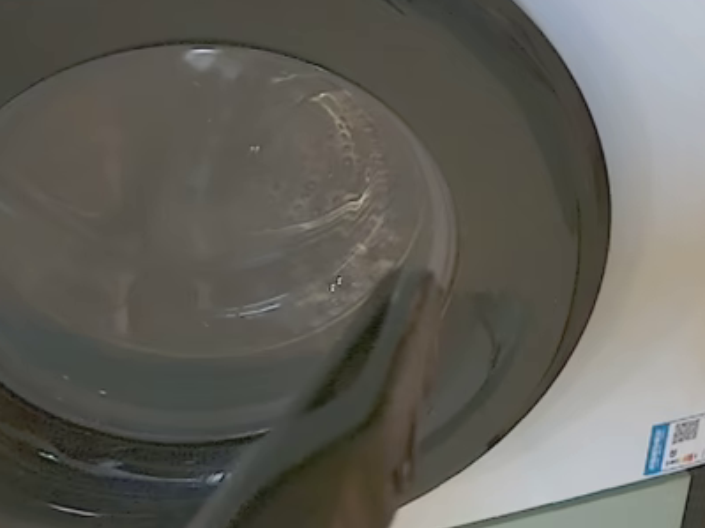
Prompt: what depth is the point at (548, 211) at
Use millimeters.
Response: 563 millimeters

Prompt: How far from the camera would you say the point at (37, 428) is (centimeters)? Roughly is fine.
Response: 64 centimeters

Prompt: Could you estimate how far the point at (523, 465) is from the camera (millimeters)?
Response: 743 millimeters

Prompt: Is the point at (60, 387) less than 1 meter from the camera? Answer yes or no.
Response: yes

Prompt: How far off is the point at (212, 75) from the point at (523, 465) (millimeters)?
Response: 415 millimeters

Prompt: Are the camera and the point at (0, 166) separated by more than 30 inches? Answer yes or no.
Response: no

